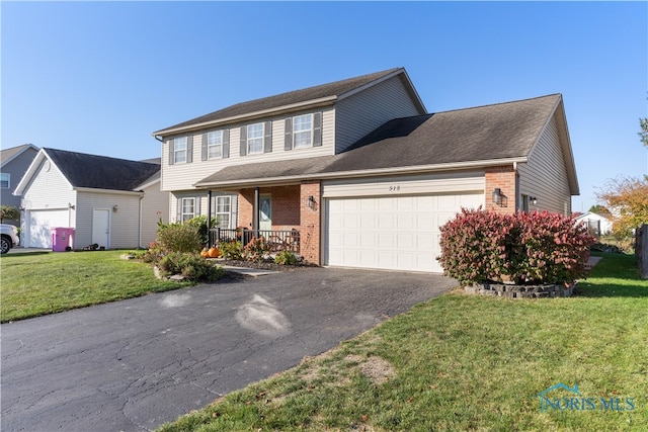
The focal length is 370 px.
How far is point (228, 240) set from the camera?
16.8 meters

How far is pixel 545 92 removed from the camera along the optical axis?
13914 millimetres

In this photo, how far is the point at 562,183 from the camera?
682 inches

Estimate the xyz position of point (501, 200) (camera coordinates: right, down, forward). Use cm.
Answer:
(458, -39, 959)

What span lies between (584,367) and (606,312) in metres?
2.99

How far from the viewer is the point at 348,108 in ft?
49.7

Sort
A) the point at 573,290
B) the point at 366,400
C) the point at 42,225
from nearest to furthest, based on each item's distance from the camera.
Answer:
the point at 366,400 → the point at 573,290 → the point at 42,225

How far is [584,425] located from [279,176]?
38.7 ft

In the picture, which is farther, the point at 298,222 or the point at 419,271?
the point at 298,222

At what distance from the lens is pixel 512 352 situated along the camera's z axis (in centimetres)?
439

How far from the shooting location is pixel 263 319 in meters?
6.55

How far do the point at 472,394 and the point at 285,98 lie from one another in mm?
16639

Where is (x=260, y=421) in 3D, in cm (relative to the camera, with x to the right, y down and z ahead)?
(-52, 168, 303)

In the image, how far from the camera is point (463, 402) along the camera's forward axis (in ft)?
10.6

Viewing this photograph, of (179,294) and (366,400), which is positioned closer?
(366,400)

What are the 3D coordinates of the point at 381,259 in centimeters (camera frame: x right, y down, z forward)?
(184, 140, 1193)

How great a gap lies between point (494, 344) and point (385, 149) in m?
9.49

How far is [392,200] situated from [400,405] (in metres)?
8.88

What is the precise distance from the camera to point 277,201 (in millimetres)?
16984

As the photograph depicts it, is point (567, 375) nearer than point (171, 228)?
Yes

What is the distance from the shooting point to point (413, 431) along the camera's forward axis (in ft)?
9.26

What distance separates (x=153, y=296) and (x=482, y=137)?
10.2m

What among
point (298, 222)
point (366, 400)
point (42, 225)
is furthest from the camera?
point (42, 225)
